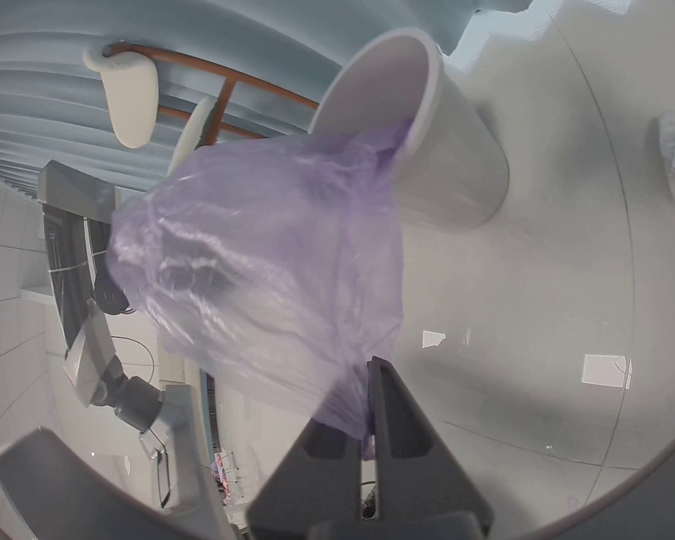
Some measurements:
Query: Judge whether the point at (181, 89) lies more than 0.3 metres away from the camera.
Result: yes
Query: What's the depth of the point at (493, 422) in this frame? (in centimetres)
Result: 25.6 centimetres
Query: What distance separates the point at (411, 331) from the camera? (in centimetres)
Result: 40.5 centimetres
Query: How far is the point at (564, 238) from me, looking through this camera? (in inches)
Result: 8.2 inches
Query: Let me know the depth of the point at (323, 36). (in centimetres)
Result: 37.1 centimetres
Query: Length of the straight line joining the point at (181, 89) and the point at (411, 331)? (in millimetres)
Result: 940 millimetres
